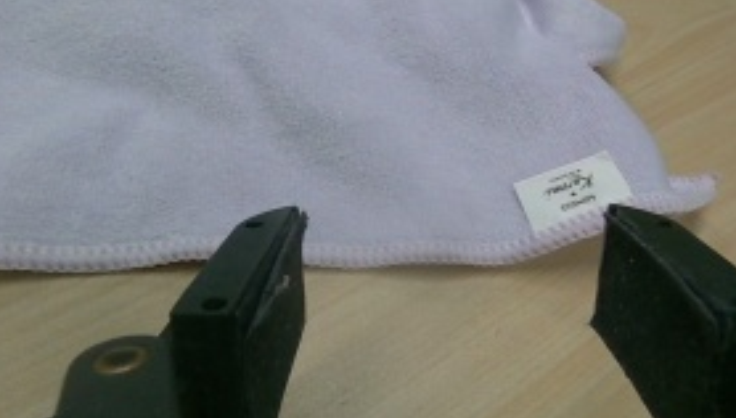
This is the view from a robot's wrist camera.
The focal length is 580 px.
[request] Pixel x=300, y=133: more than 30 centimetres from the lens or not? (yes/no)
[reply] No.
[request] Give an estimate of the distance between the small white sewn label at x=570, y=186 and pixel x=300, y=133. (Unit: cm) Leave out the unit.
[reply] 9.4
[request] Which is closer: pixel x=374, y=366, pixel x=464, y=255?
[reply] pixel x=374, y=366
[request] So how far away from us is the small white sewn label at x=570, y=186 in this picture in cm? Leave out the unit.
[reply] 19.6
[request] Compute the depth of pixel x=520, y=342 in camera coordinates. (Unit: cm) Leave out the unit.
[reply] 15.7
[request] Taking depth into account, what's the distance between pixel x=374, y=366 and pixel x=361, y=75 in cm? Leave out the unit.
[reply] 11.1
